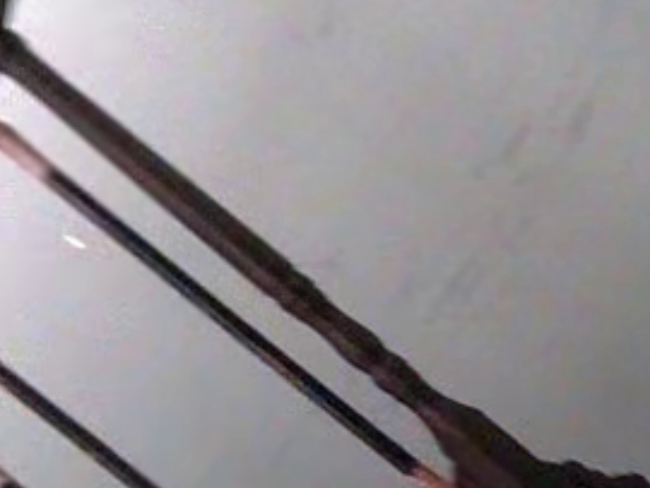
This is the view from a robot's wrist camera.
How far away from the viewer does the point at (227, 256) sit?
approximately 12.2 in
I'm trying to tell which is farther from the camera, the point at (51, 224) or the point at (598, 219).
the point at (51, 224)
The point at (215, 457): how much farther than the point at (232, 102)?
approximately 7.7 in
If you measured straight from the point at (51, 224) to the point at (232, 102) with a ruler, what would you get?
approximately 7.6 in
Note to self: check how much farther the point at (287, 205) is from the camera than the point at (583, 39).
approximately 5.2 in
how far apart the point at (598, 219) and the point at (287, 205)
approximately 6.6 in
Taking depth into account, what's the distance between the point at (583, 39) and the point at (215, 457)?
approximately 16.8 in
